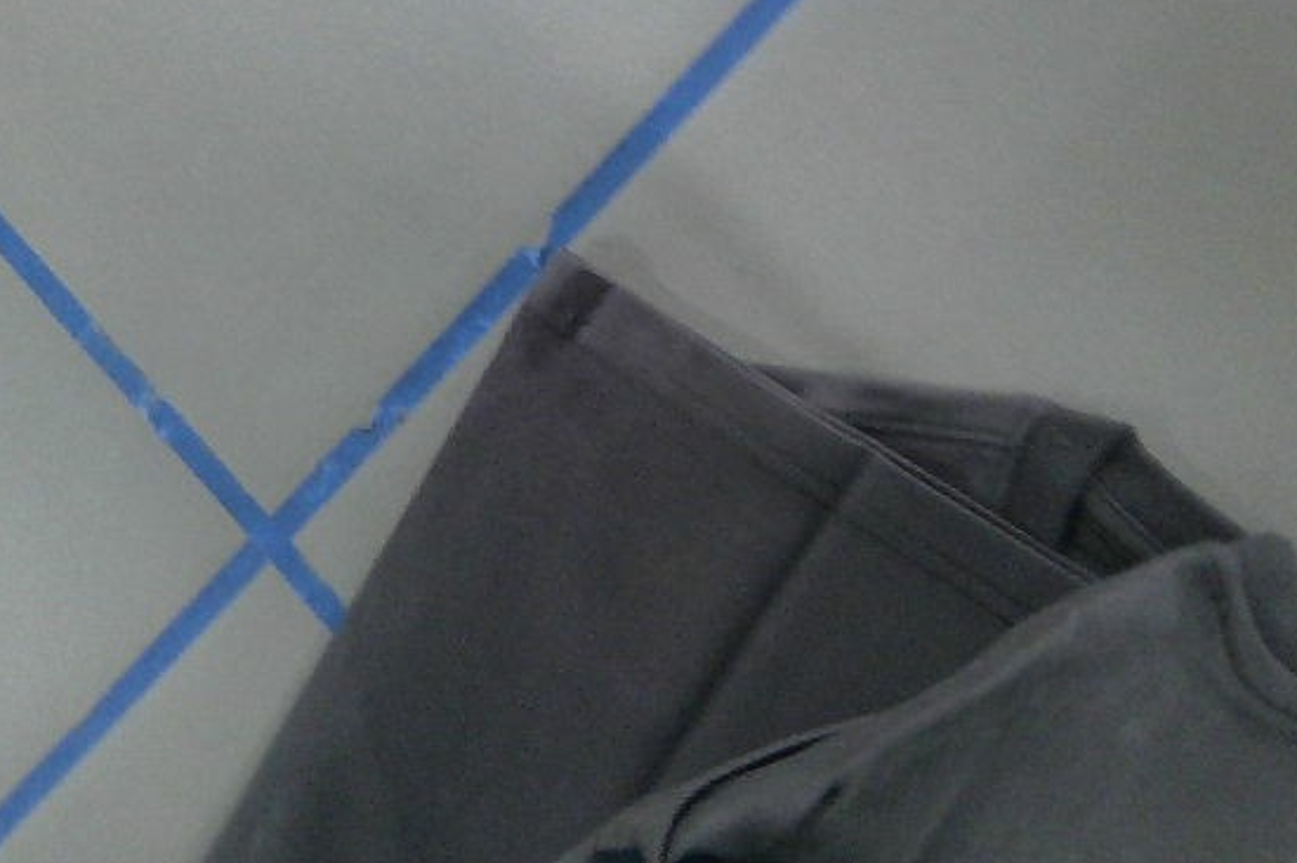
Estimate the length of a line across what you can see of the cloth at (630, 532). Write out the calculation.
Real size ≈ 13.8 cm
Edges: (526, 303), (732, 756)
Size in pixels = sqrt((732 - 526)^2 + (756 - 303)^2) = 498 px
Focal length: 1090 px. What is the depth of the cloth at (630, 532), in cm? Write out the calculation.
Distance = focal length * real size / size in pixels = 1090 * 13.8 / 498 = 30.2 cm
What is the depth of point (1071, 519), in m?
0.283
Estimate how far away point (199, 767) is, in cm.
34.3
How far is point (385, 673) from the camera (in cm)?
32.6
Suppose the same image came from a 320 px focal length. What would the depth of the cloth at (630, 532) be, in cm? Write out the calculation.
Distance = focal length * real size / size in pixels = 320 * 13.8 / 498 = 8.9 cm
